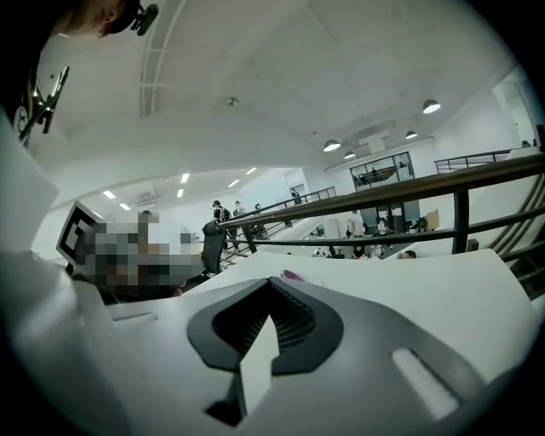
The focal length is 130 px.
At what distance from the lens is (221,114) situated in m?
2.504

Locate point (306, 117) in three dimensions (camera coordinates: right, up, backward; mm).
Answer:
(1177, 3273, -3593)

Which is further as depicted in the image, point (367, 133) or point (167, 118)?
point (367, 133)

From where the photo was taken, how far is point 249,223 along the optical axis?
1.100 metres

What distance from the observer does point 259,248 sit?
3.140m

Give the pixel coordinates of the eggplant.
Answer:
(291, 275)

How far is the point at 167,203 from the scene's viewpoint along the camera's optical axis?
554.5 centimetres

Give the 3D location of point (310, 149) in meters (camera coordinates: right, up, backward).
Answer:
(1.754, 3.021, -5.313)

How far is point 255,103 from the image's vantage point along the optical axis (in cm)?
265.2

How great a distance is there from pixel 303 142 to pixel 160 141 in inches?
195.37

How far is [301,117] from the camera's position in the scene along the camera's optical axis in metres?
3.531

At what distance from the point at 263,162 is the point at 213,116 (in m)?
1.792

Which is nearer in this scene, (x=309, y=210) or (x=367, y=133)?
(x=309, y=210)

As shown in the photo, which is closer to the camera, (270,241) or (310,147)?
(270,241)

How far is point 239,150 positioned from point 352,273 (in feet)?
11.073

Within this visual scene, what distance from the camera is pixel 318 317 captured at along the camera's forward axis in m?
0.061

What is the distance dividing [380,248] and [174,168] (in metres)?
6.933

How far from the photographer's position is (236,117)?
9.075 feet
